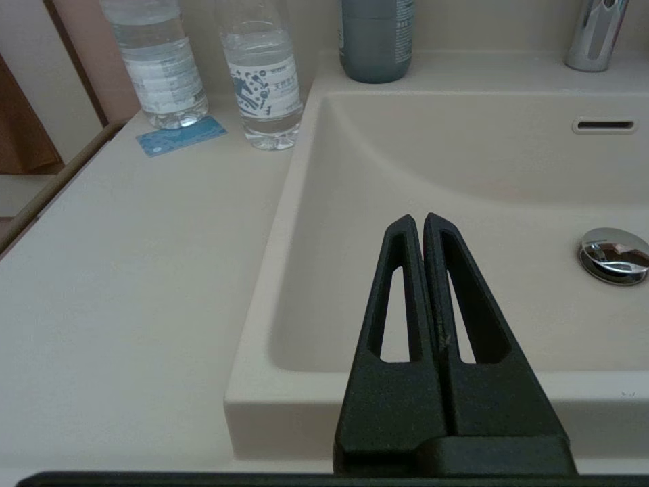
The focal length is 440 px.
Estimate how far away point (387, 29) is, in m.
0.403
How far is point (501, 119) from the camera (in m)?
0.438
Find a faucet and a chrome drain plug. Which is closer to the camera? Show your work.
Faucet: pixel (588, 59), depth ~ 45.4 cm
Chrome drain plug: pixel (615, 256), depth ~ 40.8 cm
Compare the depths: 40.8 < 45.4
Closer: chrome drain plug
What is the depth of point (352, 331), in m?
0.308
